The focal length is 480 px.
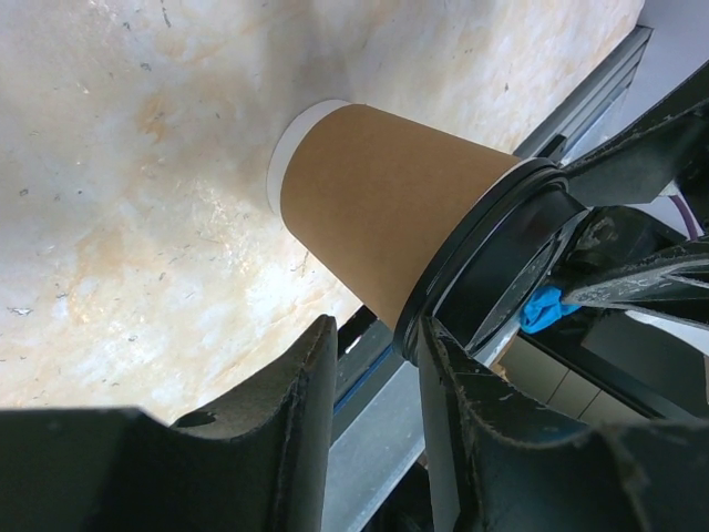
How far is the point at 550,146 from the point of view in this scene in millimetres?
480

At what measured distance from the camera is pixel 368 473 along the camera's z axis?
0.612 meters

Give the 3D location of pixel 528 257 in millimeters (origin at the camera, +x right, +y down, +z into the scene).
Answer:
(54, -3, 145)

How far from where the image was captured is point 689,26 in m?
0.535

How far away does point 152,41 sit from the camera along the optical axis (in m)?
0.137

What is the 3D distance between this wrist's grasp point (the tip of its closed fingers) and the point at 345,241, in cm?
3.4

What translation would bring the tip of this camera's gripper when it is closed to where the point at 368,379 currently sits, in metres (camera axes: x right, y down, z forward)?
(0.006, 0.080, 0.272)

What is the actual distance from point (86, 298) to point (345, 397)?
27.4 cm

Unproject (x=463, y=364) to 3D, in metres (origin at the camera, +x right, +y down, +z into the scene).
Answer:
(0.024, 0.021, 0.102)

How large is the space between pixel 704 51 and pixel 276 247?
60.1cm

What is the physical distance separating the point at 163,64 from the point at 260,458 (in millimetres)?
128

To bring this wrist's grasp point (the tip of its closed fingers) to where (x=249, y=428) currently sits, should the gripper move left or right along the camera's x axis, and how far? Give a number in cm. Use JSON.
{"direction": "left", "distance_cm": 2.1}

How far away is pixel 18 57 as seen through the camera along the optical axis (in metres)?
0.116

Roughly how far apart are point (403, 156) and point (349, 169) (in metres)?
0.020

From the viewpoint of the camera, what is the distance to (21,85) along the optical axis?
120mm

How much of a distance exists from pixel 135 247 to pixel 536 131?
1.341ft

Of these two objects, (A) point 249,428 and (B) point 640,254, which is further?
(B) point 640,254

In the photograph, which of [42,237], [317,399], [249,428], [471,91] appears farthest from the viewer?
[471,91]

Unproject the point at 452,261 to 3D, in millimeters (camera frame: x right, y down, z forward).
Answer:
(29, -1, 141)

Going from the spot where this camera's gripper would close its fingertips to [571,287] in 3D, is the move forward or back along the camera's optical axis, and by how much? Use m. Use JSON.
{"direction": "forward", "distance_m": 0.023}

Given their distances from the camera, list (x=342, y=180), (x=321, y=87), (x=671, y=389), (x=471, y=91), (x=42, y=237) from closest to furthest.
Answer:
(x=42, y=237), (x=342, y=180), (x=321, y=87), (x=471, y=91), (x=671, y=389)

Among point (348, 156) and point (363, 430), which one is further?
point (363, 430)

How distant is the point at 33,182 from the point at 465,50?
0.225 meters

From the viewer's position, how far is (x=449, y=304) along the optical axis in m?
0.145

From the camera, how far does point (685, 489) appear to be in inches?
1.14

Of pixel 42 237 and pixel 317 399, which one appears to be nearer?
pixel 317 399

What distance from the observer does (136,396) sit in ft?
0.694
